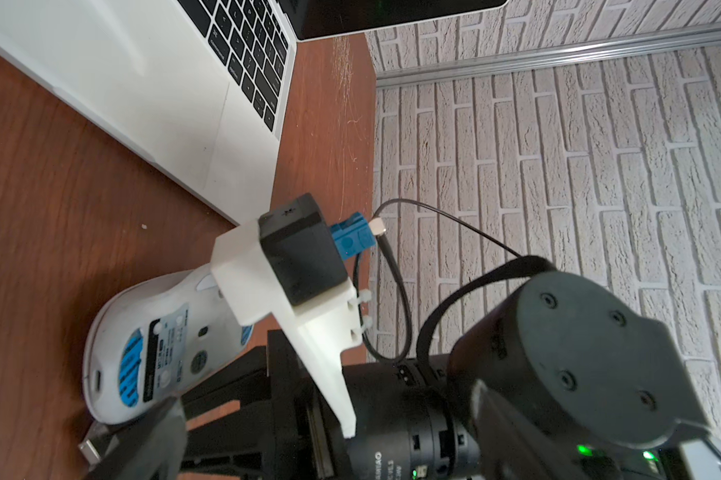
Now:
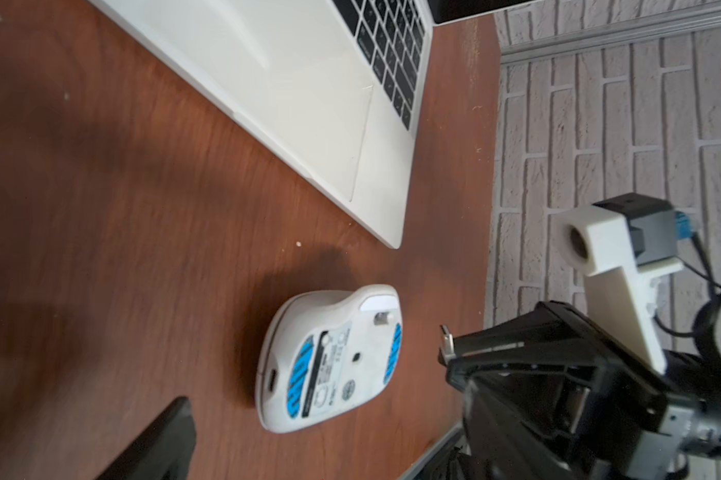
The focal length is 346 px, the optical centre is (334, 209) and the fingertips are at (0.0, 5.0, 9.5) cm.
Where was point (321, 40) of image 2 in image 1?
[166, 35]
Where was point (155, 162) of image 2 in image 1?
out of view
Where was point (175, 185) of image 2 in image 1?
out of view
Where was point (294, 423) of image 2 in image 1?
[134, 410]
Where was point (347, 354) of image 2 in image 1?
[190, 331]
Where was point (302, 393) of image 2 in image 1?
[138, 382]
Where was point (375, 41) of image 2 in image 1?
[230, 45]
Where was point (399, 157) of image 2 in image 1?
[261, 153]
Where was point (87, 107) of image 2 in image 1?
out of view
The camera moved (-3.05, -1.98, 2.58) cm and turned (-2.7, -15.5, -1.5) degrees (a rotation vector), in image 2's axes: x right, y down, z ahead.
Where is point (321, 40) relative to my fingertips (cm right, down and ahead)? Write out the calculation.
Match in image 1: (166, 35)
Lens distortion: small
Corrected for the turn = (166, 35) rotated by (2.7, 15.5, 1.5) degrees = (272, 27)
Shift in x = 272 - 321 = -49 px
Pixels from centre = 272 - 334 = -62 px
Depth = (focal length · move right - pixels from centre · move ahead) / shift = (346 · (-3.05) - (-62) · 2.58) / (-49) = (-1055.3 - (-159.96)) / (-49) = -895.34 / (-49) = 18.3 cm
Right of the camera ≈ -0.7 cm
Down from the camera ≈ -8.4 cm
Offset = (right, down, depth) - fingertips = (-0.7, -8.4, 18.3) - (0.0, 5.0, 9.5) = (-0.7, -13.4, 8.8) cm
Between the fingers? no
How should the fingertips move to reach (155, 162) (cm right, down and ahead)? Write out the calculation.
Match in image 1: out of view, so can't triangulate
Depth by eye ≈ 11.6 cm
Right of the camera = (x - centre x) · depth / focal length = (155 - 334) · 11.6 / 346 = -6.0 cm
Down from the camera = (y - centre y) · depth / focal length = (162 - 209) · 11.6 / 346 = -1.6 cm
Offset = (right, down, depth) - fingertips = (-6.0, -1.6, 11.6) - (0.0, 5.0, 9.5) = (-6.0, -6.6, 2.1) cm
Between the fingers? no
